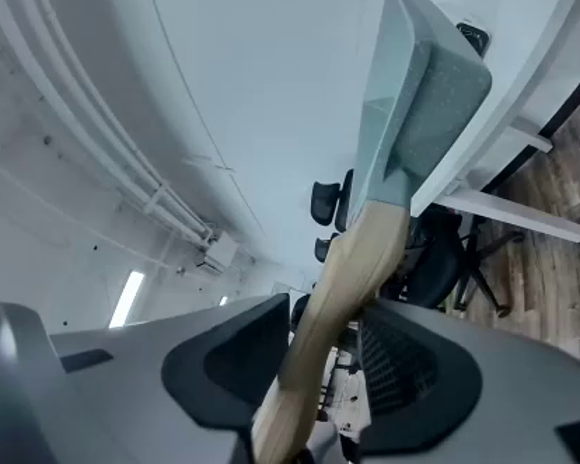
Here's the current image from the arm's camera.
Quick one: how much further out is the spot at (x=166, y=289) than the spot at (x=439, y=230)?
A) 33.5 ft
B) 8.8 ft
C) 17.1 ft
B) 8.8 ft
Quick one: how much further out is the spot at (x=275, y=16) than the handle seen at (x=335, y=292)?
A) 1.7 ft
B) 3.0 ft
A) 1.7 ft
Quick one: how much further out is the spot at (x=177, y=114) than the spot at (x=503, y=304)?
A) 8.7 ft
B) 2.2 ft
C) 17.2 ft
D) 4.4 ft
B) 2.2 ft
